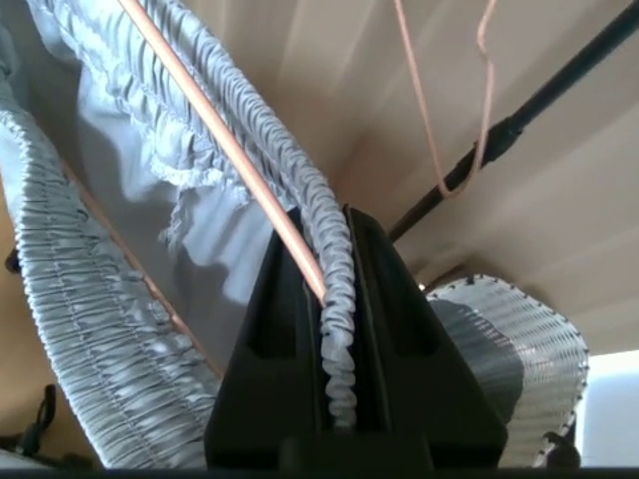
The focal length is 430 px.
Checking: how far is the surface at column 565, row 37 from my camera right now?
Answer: 0.593 m.
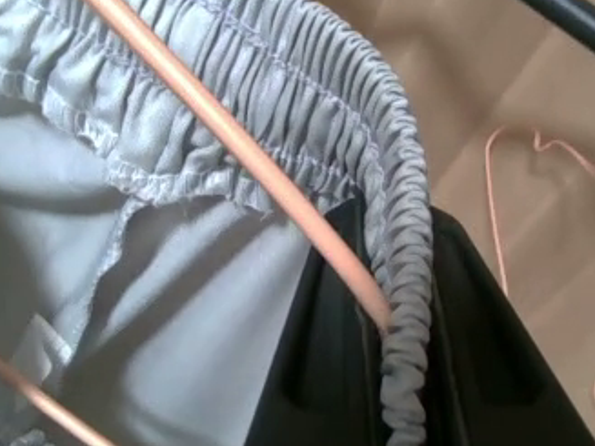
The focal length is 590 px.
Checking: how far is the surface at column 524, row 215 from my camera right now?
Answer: 0.635 m.
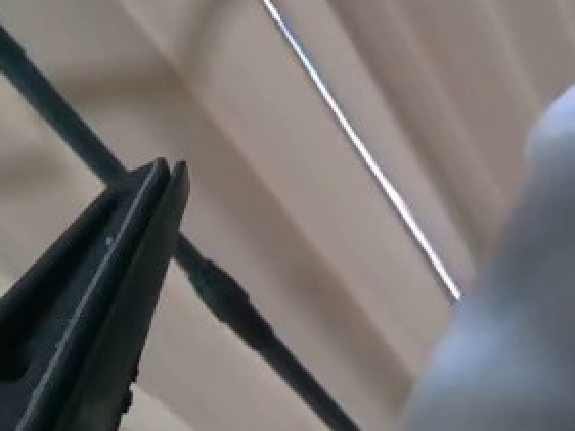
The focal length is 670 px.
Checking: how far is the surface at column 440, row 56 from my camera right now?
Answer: 0.710 m.
